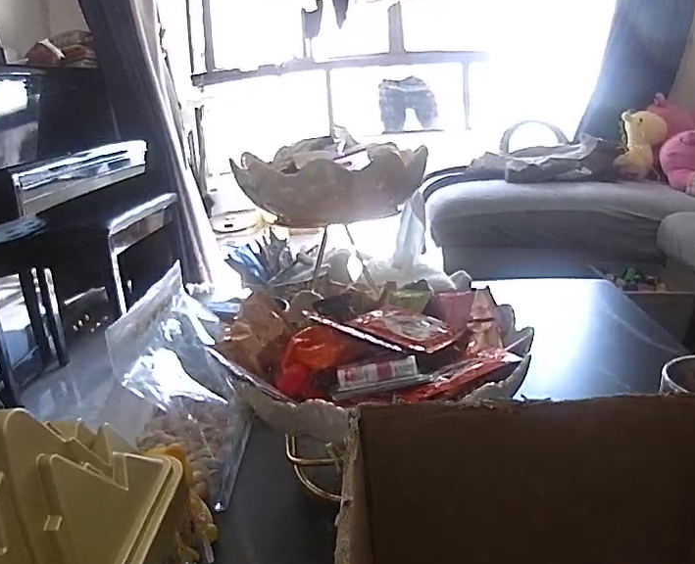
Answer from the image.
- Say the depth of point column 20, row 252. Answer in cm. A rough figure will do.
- 191 centimetres
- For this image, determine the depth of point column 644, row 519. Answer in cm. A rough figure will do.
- 33 centimetres
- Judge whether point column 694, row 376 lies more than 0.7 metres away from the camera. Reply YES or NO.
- NO
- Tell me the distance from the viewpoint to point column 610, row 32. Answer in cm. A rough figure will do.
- 240 centimetres
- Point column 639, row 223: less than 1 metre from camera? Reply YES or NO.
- NO
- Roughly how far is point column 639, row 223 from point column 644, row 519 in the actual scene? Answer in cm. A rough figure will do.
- 164 centimetres
